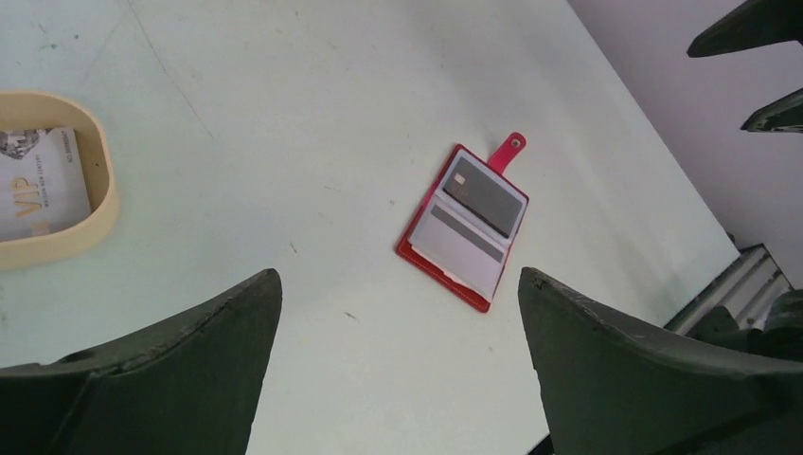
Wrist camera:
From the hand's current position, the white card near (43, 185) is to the left.
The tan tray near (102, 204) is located 20.4 cm from the end effector's fingertips.
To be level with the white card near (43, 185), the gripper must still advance 10.4 cm.
